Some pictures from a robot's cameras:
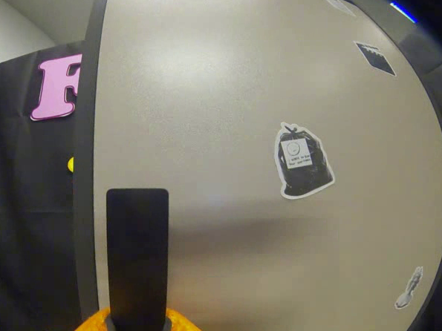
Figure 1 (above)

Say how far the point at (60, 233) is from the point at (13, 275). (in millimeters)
252mm
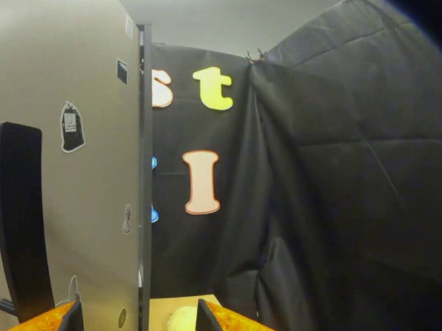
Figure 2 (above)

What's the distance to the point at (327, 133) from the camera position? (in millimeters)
736mm
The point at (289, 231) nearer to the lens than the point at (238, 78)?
yes
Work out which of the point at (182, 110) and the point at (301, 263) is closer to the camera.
the point at (301, 263)
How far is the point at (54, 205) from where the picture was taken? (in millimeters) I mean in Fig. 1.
522mm
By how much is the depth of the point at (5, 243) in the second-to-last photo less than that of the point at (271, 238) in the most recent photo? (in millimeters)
589mm
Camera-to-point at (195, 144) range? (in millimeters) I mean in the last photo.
1017mm
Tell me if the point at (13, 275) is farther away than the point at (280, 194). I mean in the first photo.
yes
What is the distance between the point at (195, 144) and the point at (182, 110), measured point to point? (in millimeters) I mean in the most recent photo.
180mm
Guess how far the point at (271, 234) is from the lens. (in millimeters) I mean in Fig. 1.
144mm
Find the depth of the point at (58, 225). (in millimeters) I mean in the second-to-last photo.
508mm
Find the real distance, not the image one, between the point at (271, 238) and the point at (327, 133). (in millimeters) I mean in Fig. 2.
587mm
